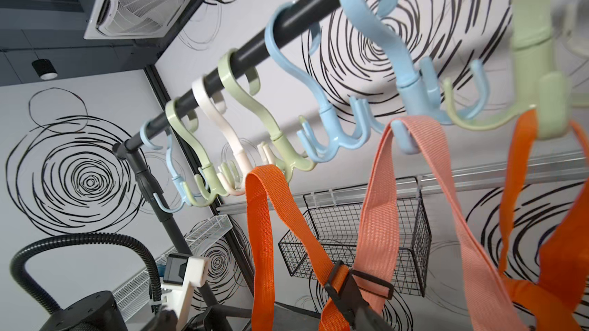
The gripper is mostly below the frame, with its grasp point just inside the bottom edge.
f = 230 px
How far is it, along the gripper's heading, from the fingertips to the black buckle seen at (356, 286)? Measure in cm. 10.8 cm.
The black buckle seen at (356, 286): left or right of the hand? Going by the photo, right.
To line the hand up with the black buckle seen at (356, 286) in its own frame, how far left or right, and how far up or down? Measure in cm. Go 8.9 cm to the right and 10.2 cm down.
